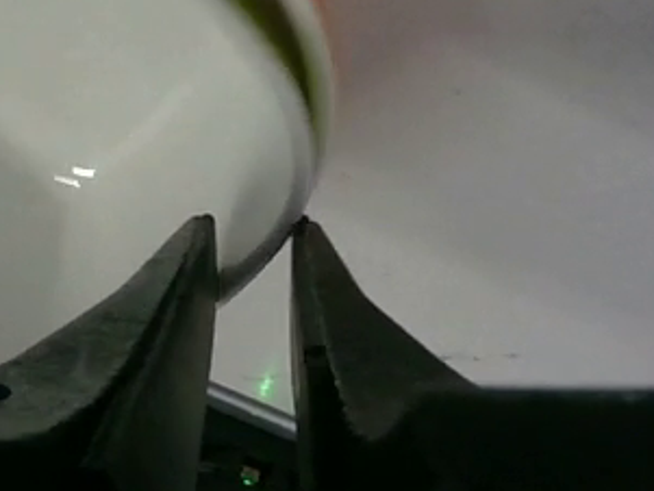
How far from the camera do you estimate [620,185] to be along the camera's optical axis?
221 millimetres

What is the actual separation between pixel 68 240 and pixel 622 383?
18.8cm

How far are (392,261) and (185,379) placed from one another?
6.08 inches

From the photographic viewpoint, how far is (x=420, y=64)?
198mm

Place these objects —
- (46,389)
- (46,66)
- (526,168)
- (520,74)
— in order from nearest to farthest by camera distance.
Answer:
(46,389) < (46,66) < (520,74) < (526,168)

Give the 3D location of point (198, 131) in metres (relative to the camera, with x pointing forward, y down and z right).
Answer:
(0.177, -0.024, -0.027)

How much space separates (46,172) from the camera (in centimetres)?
18.7

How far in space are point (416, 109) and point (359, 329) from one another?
12.2 cm

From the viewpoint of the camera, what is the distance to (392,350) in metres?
0.09

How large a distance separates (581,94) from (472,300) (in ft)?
0.27

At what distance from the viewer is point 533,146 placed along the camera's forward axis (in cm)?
21.4

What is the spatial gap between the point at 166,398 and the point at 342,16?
12.3 cm

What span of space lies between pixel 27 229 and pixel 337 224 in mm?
93

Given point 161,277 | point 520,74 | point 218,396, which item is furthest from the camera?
point 218,396

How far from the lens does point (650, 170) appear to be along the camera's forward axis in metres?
0.22

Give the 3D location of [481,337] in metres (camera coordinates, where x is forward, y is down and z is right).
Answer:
(0.278, 0.028, 0.048)

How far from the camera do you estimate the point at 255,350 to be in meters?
0.30

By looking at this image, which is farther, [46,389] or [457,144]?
[457,144]

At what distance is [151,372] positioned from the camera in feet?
0.27

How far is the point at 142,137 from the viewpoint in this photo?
0.18 metres

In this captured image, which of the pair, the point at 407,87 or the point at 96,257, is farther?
the point at 407,87

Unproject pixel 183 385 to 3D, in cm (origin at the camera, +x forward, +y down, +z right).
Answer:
(10.3, 1.6, -1.7)

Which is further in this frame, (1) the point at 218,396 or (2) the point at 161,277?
(1) the point at 218,396
